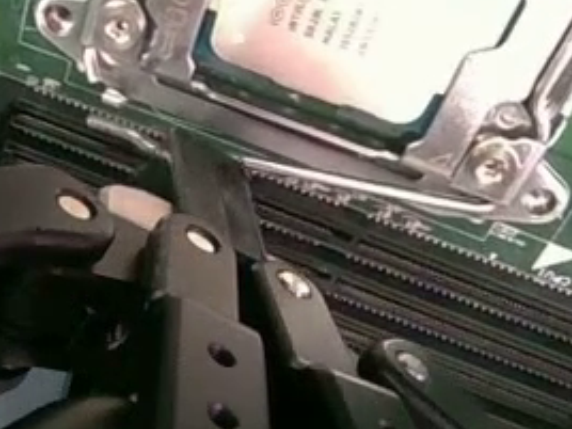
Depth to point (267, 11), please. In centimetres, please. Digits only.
14.3
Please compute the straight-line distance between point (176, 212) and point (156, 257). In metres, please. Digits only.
0.020
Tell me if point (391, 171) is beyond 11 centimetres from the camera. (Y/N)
Y
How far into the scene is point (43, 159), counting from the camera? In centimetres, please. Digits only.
16.4
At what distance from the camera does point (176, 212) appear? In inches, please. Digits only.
5.1
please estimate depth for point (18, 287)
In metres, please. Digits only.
0.100
